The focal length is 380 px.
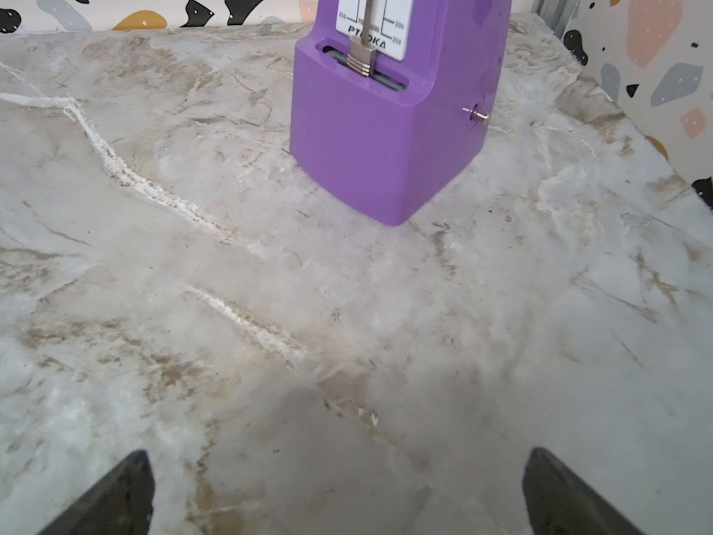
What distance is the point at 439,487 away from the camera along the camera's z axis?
0.142m

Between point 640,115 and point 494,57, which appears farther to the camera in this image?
point 640,115

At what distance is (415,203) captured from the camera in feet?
0.688

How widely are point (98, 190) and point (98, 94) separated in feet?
0.344

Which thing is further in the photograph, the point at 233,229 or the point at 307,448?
the point at 233,229

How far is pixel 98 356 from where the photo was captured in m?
0.162

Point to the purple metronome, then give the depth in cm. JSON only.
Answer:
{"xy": [392, 124], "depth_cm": 17.3}

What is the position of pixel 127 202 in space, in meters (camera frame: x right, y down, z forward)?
(-0.135, -0.036, 0.213)

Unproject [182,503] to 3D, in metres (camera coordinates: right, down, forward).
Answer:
(-0.063, 0.078, 0.134)

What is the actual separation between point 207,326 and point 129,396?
0.040 m

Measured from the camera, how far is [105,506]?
7.5cm

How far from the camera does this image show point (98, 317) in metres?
0.172

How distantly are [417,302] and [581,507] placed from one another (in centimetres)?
11.2

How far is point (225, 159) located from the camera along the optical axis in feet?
0.776

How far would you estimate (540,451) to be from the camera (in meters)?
0.094

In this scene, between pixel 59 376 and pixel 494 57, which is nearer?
pixel 59 376

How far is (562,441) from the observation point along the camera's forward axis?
0.503 ft

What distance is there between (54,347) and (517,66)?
359mm
